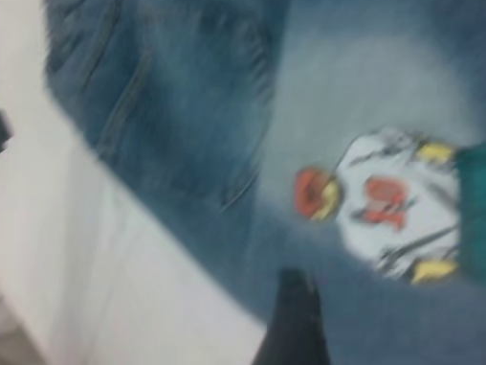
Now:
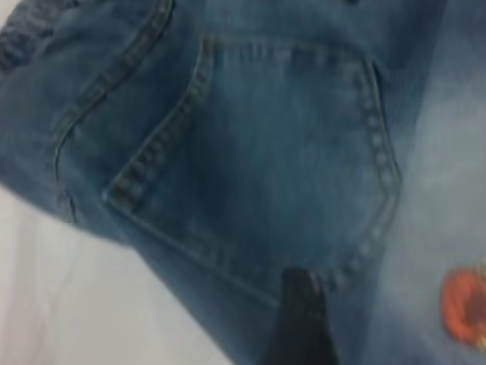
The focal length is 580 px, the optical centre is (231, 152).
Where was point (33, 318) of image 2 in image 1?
[55, 256]
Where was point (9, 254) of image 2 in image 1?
[34, 206]
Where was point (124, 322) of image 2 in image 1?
[117, 250]
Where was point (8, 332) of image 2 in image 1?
[38, 270]
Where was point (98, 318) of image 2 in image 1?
[99, 250]
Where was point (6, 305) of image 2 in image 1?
[35, 248]
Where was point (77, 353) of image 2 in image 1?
[88, 280]
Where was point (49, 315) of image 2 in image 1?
[66, 252]
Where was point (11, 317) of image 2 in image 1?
[40, 257]
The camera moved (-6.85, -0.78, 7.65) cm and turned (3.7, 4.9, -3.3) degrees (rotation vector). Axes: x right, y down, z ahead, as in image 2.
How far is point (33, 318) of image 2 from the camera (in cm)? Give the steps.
Same point in image 1: (55, 256)
Lens distortion: small
Without the rotation = (55, 256) rotated by (-3.7, -4.9, 3.3) degrees = (-11, 287)
Disparity in x = -11 - 33 = -44 px
Pixels from centre = -11 - 231 = -242 px
Depth = (focal length * move right - pixels from centre * move ahead) / disparity = (580 * (-6.85) - (-242) * 7.65) / (-44) = (-3973 - (-1851.3)) / (-44) = -2121.7 / (-44) = 48.2 cm
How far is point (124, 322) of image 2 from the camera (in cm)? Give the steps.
Same point in image 1: (117, 250)
Lens distortion: small
Without the rotation = (117, 250) rotated by (-3.7, -4.9, 3.3) degrees = (56, 283)
Disparity in x = 56 - 124 = -68 px
Pixels from centre = 56 - 231 = -175 px
Depth = (focal length * move right - pixels from centre * move ahead) / disparity = (580 * (-6.85) - (-175) * 7.65) / (-68) = (-3973 - (-1338.75)) / (-68) = -2634.25 / (-68) = 38.7 cm
